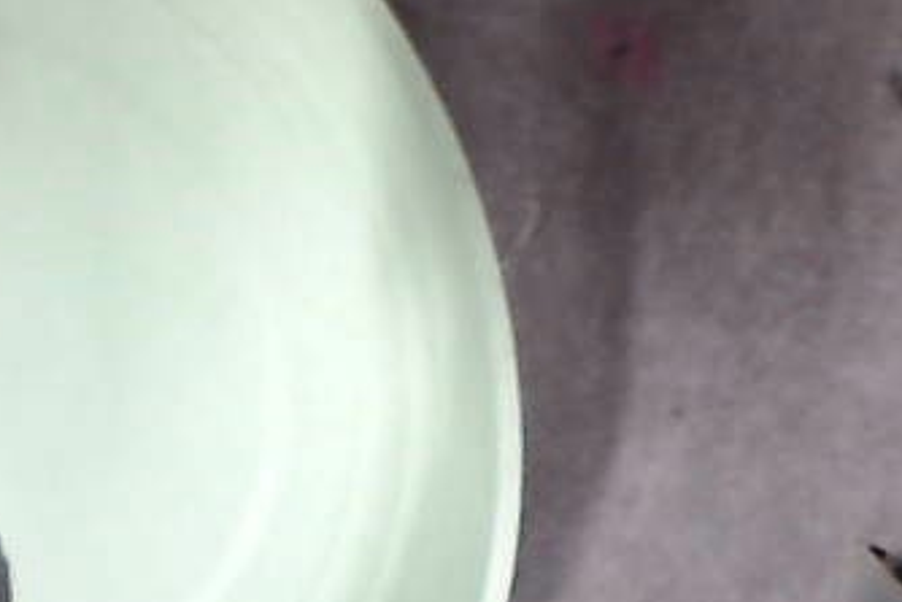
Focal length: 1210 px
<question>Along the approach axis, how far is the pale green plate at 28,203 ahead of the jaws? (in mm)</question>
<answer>Estimated 85mm.</answer>
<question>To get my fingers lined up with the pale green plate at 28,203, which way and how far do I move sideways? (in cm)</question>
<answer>Should be 7.1cm left.</answer>
